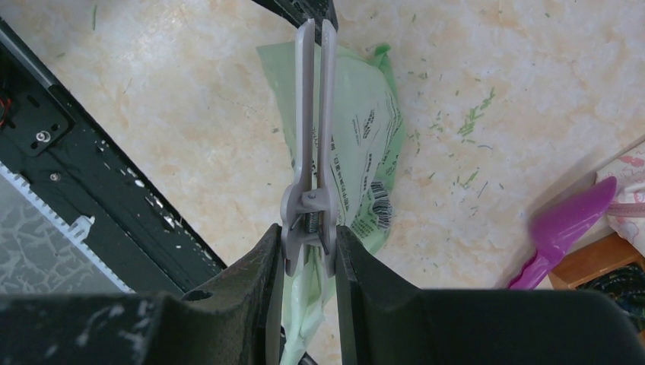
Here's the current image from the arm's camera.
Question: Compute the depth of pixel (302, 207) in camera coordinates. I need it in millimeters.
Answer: 141

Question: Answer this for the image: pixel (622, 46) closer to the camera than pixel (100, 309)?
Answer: No

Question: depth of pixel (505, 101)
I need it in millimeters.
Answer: 396

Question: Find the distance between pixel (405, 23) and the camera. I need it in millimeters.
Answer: 373

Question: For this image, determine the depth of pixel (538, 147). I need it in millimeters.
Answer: 411

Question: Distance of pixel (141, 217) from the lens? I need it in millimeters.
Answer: 422

